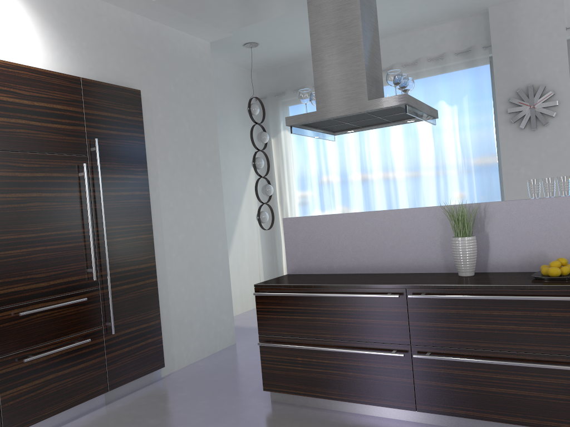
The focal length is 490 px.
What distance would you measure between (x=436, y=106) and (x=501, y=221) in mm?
3392

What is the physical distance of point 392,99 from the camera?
3.48 m

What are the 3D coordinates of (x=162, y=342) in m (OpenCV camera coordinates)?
(-1.07, 1.13, 4.34)

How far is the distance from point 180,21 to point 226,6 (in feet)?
1.73

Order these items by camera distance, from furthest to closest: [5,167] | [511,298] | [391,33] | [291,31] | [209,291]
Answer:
[391,33] > [291,31] > [209,291] > [5,167] > [511,298]

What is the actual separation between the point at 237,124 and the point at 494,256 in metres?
4.65

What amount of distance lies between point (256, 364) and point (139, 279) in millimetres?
1296

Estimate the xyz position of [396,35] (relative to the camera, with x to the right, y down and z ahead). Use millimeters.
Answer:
(1438, -2311, 6394)

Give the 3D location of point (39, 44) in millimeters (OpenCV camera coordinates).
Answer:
(-1754, -1212, 3531)

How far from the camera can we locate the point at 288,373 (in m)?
3.40

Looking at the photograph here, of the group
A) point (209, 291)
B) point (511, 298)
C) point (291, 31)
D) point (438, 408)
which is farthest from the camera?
point (291, 31)

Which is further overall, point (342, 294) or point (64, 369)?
point (64, 369)

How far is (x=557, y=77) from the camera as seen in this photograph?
539 centimetres

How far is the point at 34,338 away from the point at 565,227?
11.2 ft

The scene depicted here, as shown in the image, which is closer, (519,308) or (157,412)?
(519,308)

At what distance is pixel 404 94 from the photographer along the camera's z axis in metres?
3.43

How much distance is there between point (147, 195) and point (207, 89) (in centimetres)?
150

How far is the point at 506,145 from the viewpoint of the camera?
5685 millimetres

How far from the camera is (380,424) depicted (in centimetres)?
303

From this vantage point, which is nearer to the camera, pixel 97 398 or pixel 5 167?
pixel 5 167

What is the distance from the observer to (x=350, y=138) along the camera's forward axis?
22.1 ft

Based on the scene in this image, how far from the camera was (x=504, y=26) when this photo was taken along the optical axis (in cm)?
563

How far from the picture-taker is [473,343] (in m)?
2.77
